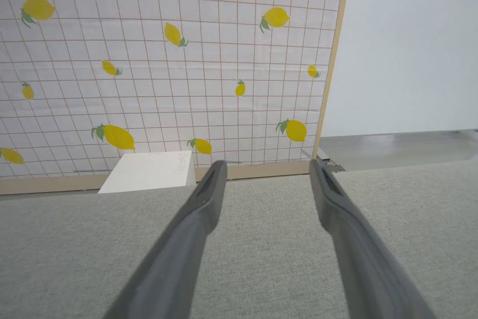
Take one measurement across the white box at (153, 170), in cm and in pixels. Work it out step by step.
Real span ≈ 23.8 cm
Edges: (110, 174), (192, 167)
Span in pixels = √((192 - 110)² + (174 - 167)²) = 82 px
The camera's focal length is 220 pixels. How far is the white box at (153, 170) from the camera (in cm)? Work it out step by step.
Distance from the camera = focal length × real span / span in pixels = 220 × 23.8 / 82 = 63.9 cm
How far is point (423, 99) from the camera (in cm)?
107.0
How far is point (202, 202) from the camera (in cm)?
8.3
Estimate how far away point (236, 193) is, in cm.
25.6
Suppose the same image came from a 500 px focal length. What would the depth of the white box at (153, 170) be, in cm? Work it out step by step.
Distance from the camera = focal length × real span / span in pixels = 500 × 23.8 / 82 = 145.1 cm
